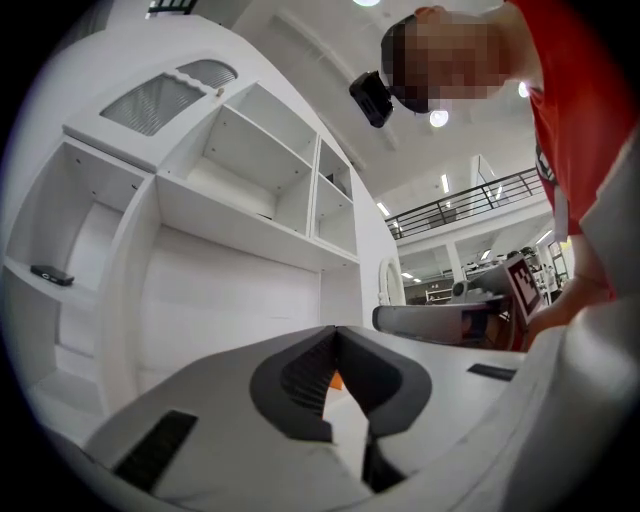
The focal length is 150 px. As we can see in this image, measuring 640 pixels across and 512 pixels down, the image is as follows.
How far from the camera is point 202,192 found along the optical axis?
9.15 inches

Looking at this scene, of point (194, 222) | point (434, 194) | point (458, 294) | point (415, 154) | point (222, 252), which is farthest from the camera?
point (434, 194)

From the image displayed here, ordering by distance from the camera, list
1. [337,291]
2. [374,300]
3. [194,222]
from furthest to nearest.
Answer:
[374,300] → [337,291] → [194,222]

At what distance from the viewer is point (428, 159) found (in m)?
3.11

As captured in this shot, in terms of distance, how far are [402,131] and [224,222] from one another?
13.981ft

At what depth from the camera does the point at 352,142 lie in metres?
3.26

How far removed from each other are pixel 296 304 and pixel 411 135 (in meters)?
4.34

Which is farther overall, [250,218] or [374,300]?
[374,300]

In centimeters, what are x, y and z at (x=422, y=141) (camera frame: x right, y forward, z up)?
(236.3, 280.5, 279.9)

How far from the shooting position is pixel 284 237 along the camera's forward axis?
1.350ft

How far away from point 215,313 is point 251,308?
0.12 metres

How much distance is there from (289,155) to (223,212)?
32.8 centimetres

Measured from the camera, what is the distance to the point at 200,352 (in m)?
0.32

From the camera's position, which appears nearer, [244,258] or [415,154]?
[244,258]

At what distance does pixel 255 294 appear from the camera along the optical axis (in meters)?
0.50

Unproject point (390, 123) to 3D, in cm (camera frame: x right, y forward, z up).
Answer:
(149.0, 267.5, 305.8)

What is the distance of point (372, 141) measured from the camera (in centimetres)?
318.4

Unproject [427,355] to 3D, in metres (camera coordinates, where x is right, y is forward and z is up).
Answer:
(0.054, 0.063, -0.054)

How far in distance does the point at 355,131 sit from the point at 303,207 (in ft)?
12.60

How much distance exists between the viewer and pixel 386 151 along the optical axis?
336.9cm

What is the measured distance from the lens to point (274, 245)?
1.520 ft

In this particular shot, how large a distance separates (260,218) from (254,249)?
0.652 ft

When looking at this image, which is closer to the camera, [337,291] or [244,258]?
[244,258]
